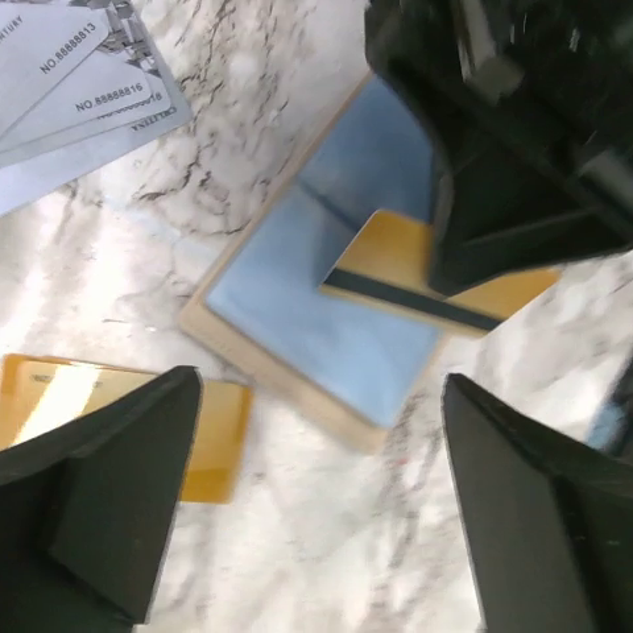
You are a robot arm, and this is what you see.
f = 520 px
Would a rule saying the gripper must be to the left of the gold card @ <58, 392>, in the camera's view, be satisfied?
a. yes b. no
Answer: b.
Starting at the middle of the photo, does the path to the gold card @ <58, 392> head away from or towards the right border?
a. towards b. away from
Answer: b.
